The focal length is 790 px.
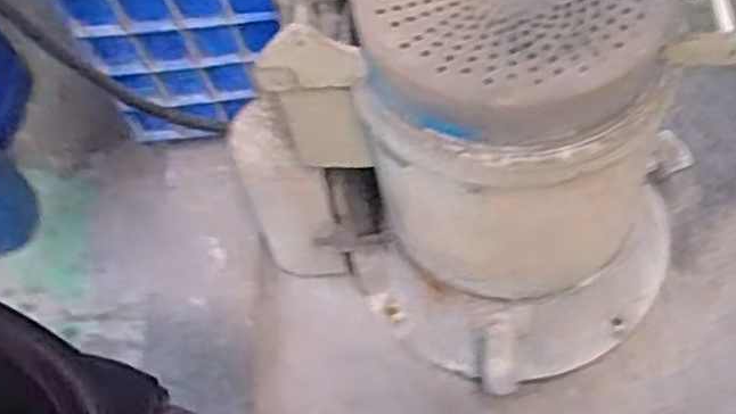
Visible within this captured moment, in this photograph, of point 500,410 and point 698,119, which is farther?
point 698,119

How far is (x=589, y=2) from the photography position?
3.251 feet

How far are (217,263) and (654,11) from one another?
1.021 metres

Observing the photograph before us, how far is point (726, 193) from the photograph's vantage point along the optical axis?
1.591 m

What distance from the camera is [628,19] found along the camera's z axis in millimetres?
966

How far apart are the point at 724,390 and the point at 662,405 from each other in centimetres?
11.6

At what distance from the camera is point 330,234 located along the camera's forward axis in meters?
1.480

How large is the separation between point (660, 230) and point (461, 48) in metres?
0.732

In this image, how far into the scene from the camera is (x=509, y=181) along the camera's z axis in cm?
100.4

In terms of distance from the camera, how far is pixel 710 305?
1.460 m

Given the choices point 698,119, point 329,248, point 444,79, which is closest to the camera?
point 444,79

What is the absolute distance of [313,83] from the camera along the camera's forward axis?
1.090 m

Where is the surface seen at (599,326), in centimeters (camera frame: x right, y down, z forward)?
(42.6, 22.2, 141.0)

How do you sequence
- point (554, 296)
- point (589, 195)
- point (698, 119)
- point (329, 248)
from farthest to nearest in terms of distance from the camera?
point (698, 119), point (329, 248), point (554, 296), point (589, 195)

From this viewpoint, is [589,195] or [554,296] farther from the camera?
[554,296]

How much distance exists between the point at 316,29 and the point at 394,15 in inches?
4.03

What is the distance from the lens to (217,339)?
162.6cm

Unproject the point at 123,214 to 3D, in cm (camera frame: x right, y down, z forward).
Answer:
(-52.6, 1.4, 188.7)

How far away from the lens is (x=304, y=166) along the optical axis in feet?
4.415

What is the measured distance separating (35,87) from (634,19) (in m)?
1.485

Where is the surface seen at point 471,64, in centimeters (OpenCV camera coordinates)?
(12.9, -17.7, 96.9)

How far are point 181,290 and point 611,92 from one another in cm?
103.7

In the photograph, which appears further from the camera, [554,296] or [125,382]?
[554,296]
